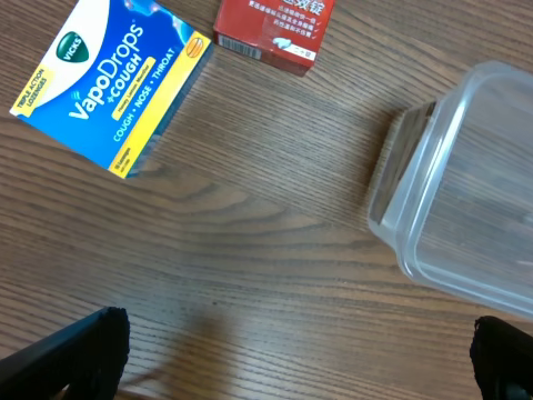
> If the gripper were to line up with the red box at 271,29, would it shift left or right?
Left.
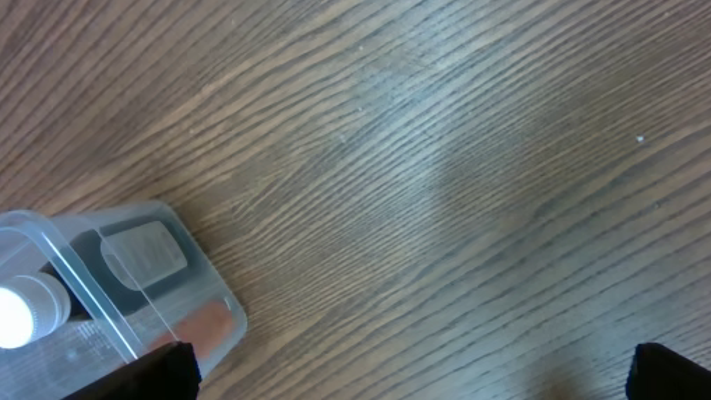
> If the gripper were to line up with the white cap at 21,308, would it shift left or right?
Left.
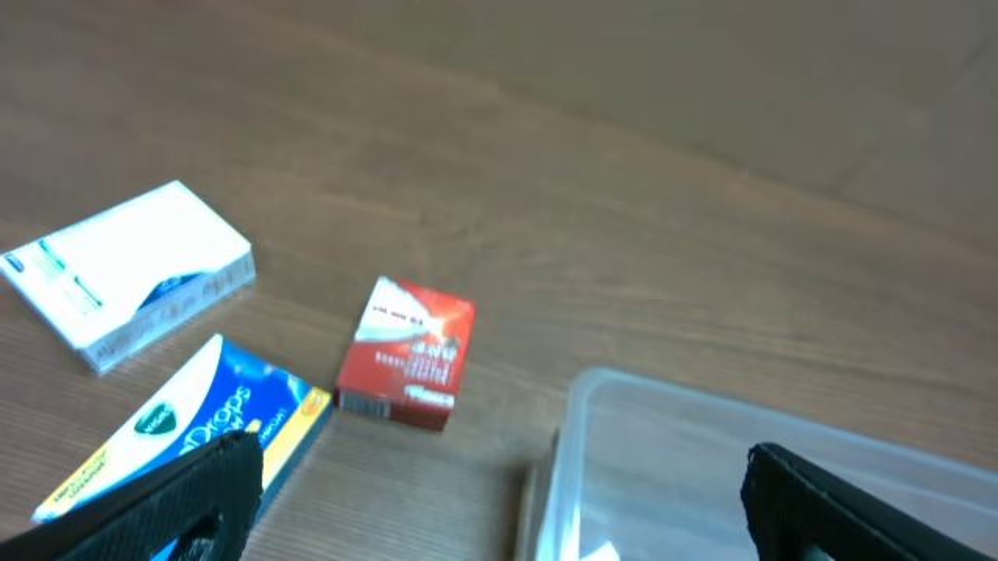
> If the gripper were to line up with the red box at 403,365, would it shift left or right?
Left.
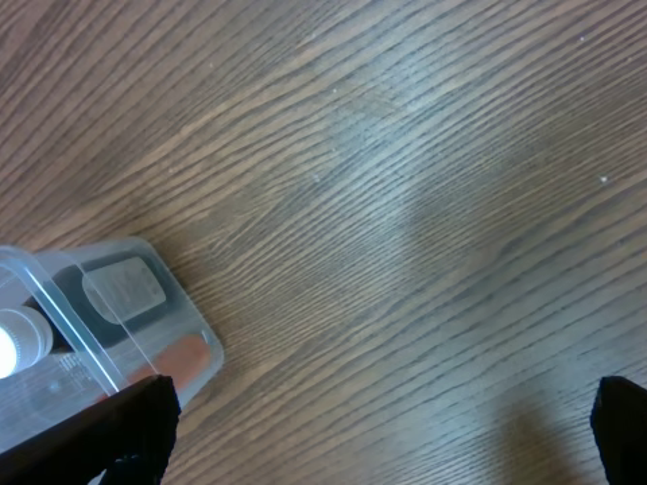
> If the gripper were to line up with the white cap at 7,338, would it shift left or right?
Left.
